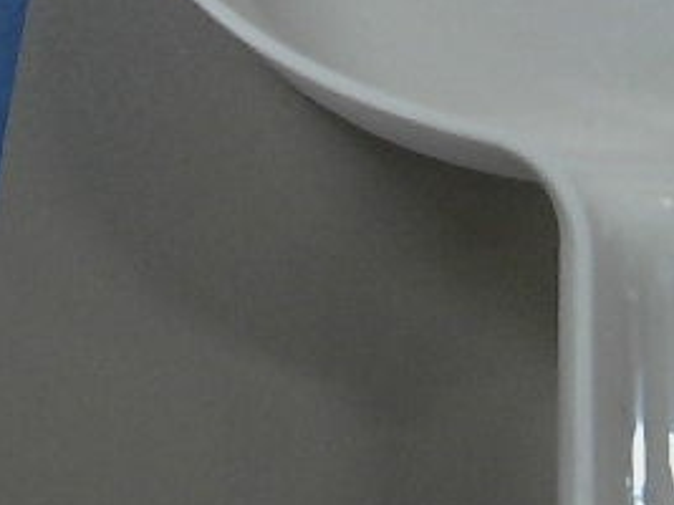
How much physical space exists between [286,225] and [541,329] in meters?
0.06

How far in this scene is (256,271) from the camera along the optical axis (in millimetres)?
255

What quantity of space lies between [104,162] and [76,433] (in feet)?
0.19

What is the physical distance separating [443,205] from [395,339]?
0.03 metres

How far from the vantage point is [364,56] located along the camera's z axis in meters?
0.26

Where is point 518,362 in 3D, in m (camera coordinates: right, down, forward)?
(0.038, 0.023, 0.248)

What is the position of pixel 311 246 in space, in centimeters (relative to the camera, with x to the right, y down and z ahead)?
(-0.5, -0.1, 25.5)

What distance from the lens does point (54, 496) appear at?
25.1 centimetres

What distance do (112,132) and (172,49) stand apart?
0.02 metres

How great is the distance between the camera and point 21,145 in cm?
26.3

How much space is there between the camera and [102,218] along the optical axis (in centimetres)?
26.0

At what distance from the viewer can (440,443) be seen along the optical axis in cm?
24.7

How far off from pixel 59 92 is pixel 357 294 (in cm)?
8.1

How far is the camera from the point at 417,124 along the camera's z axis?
20.4cm

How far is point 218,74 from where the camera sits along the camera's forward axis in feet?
0.86

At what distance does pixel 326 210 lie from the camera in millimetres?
256

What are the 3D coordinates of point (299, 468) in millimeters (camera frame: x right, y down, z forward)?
(-8, 44, 248)

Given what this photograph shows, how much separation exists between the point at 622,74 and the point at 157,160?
104mm
